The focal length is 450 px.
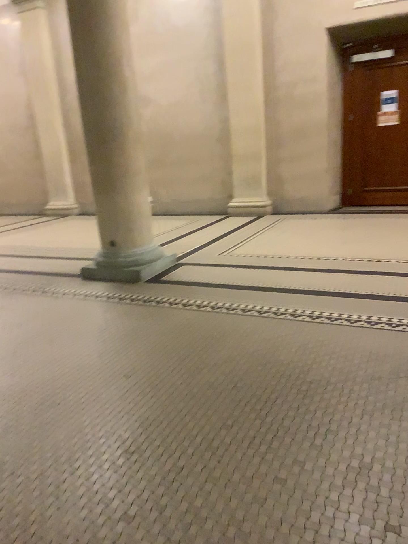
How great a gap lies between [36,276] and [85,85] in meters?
1.94

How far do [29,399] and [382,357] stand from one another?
1922mm

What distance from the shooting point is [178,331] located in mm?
3135

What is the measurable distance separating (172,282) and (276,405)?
7.17ft

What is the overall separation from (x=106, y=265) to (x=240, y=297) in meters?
1.47

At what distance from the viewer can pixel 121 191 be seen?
4.39 meters

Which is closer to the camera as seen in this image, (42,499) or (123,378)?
(42,499)

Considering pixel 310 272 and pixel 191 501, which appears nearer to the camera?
pixel 191 501

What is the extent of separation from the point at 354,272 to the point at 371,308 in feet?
2.74

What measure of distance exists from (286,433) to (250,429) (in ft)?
0.51

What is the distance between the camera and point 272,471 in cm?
171

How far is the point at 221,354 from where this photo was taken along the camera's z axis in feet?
8.96

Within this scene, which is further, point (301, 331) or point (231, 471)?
point (301, 331)

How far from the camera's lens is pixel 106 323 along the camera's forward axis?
11.0 feet

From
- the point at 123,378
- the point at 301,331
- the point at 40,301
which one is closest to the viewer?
the point at 123,378

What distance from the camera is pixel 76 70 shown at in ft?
13.2

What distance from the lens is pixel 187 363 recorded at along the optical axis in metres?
2.65

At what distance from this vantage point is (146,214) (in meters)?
4.58

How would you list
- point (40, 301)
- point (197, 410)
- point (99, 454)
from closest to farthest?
point (99, 454) → point (197, 410) → point (40, 301)

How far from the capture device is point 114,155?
13.9 feet

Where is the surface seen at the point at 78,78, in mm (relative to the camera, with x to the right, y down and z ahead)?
(-1113, -1677, 4051)

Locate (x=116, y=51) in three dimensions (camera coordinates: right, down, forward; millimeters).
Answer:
(-763, -1904, 4008)

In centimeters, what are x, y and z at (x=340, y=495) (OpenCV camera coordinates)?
(48, 80, 158)
